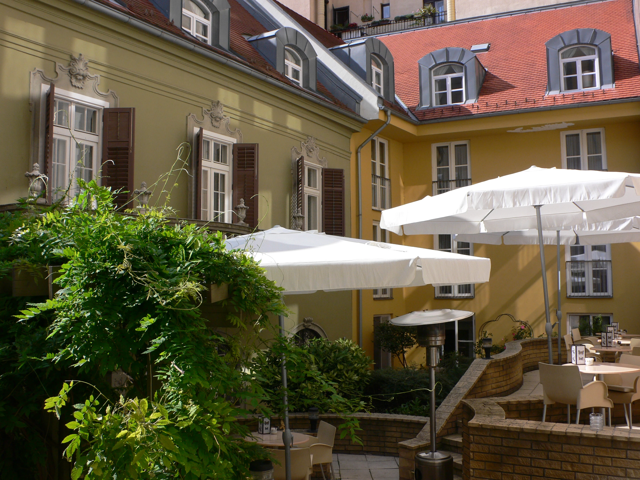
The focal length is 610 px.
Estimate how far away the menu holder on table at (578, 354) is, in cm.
736.3
